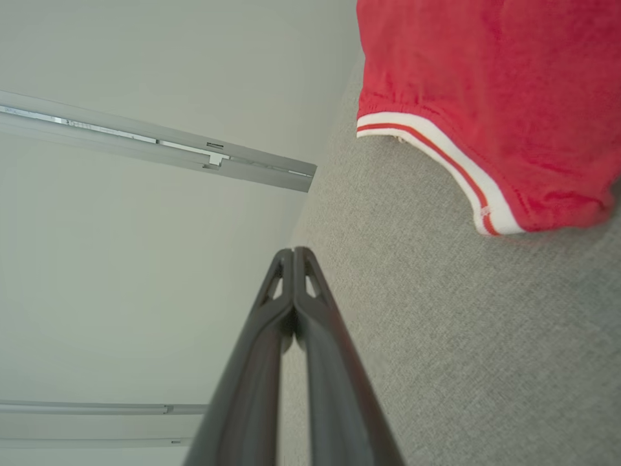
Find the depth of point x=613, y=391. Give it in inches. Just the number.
4.6
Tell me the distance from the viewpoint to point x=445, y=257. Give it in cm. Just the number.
19.0
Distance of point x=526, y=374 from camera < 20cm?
yes
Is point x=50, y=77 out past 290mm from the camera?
yes
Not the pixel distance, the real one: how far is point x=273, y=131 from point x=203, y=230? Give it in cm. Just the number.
28.2
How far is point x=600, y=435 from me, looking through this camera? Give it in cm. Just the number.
11.7
